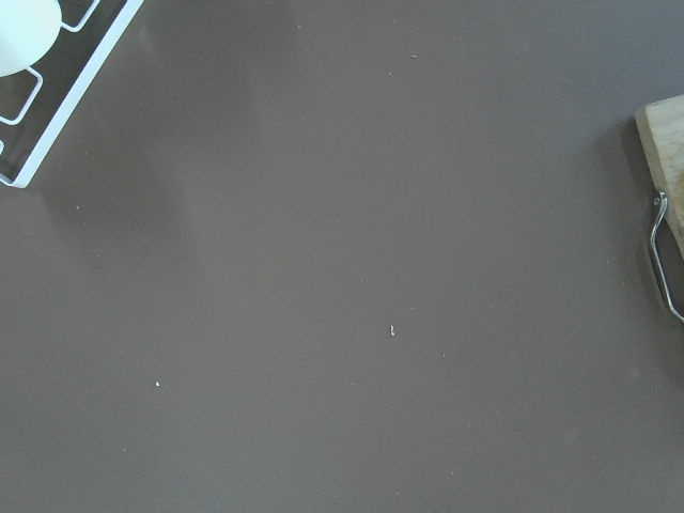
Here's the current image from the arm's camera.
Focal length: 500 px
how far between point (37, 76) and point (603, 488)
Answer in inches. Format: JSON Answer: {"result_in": 20.8}
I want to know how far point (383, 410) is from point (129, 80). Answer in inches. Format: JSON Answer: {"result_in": 12.6}
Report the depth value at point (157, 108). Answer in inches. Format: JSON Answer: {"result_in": 15.2}
